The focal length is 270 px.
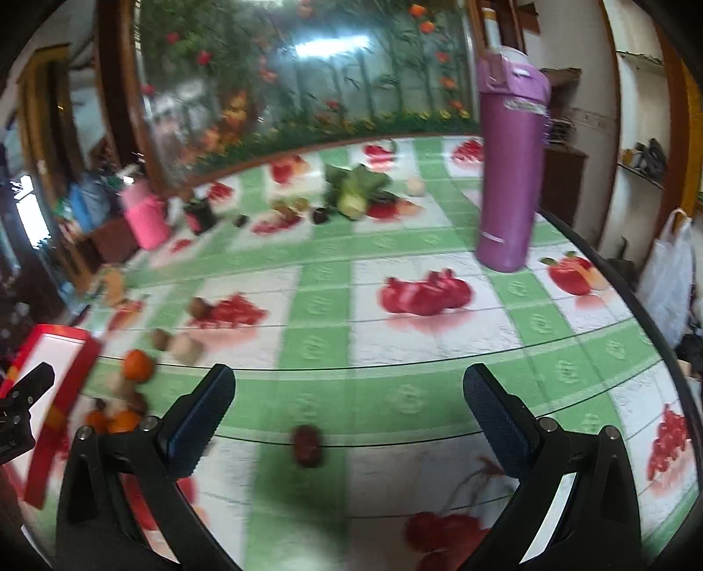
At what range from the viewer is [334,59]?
36.16 inches

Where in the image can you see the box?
(56, 373)

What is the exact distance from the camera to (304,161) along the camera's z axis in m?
0.519

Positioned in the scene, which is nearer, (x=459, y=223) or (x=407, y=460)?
(x=407, y=460)

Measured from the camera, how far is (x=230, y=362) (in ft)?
0.674

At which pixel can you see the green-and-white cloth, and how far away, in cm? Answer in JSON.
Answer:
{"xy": [395, 351], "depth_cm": 19.5}

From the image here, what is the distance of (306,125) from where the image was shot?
112.7 cm

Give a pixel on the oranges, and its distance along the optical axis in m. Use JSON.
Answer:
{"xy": [139, 365], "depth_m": 0.186}

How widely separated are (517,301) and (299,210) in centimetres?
35.2

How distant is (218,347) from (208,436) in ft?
0.528

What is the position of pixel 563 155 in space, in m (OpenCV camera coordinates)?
(1.122, -0.703, 0.942)

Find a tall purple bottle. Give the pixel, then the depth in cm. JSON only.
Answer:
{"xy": [510, 175], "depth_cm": 19.0}

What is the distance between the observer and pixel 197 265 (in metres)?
0.352

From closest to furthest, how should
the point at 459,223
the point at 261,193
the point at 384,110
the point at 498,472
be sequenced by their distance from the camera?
the point at 498,472
the point at 459,223
the point at 261,193
the point at 384,110

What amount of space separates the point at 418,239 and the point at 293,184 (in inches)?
13.15

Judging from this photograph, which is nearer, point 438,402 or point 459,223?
point 438,402

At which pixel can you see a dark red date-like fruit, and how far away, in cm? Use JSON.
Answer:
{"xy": [307, 444], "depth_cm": 13.2}

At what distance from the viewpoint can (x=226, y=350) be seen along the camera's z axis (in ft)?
0.710

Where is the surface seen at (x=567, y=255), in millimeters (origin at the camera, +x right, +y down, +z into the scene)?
(268, -42, 249)

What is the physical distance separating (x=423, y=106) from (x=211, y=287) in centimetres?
129.7

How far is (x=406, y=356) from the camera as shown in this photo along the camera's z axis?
189mm

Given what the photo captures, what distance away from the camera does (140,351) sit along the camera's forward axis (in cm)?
19.6
